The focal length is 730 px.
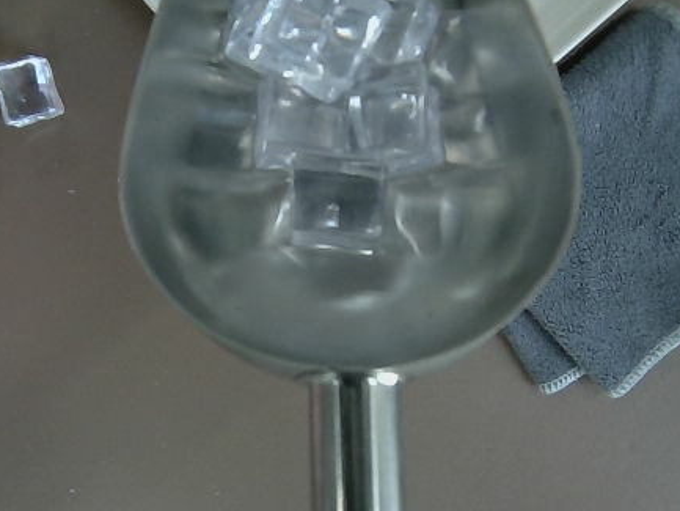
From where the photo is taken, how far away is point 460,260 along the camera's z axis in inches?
6.68

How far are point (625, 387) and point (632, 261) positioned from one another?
0.055 m

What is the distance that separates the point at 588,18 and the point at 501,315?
0.195 meters

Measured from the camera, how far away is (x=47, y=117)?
304 mm

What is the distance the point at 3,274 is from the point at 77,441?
83 mm

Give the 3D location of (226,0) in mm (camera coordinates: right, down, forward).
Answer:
(-30, -67, 195)

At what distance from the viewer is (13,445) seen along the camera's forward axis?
0.323 meters

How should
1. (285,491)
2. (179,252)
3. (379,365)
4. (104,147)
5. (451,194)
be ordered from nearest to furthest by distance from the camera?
(379,365), (179,252), (451,194), (104,147), (285,491)

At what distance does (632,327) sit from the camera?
0.321 m

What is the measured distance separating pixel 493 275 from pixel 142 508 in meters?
0.237

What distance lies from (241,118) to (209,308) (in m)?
0.059

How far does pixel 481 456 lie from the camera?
13.17 inches

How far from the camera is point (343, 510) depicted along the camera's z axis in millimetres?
102

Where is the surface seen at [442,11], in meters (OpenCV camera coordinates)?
(0.029, -0.069, 0.212)

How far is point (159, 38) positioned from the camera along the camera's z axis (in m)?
0.188

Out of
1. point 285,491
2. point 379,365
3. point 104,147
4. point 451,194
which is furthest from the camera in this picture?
point 285,491

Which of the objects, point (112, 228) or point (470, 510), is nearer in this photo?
point (112, 228)

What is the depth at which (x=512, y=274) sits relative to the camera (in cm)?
16.7

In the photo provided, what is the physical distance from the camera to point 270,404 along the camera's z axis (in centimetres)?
32.7

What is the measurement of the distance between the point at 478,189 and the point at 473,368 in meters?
0.163

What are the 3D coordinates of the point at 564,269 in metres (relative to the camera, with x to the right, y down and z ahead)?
(0.095, 0.006, 0.316)

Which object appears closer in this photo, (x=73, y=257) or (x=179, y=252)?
(x=179, y=252)
